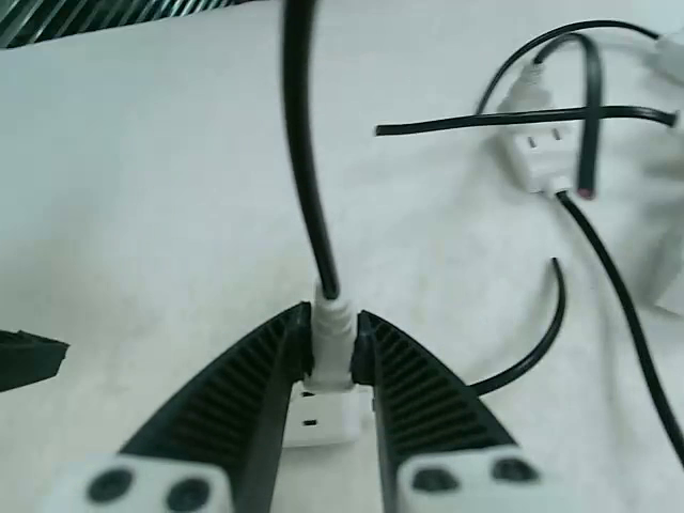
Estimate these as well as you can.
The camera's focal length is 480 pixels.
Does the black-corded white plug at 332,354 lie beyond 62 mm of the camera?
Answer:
Yes
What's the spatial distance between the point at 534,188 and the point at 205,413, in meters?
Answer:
0.210 m
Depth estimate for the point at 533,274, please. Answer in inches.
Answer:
9.0 in
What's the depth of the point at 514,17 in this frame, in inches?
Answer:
12.6 in
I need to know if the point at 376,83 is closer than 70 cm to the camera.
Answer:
Yes
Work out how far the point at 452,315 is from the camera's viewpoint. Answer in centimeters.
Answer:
23.1 cm
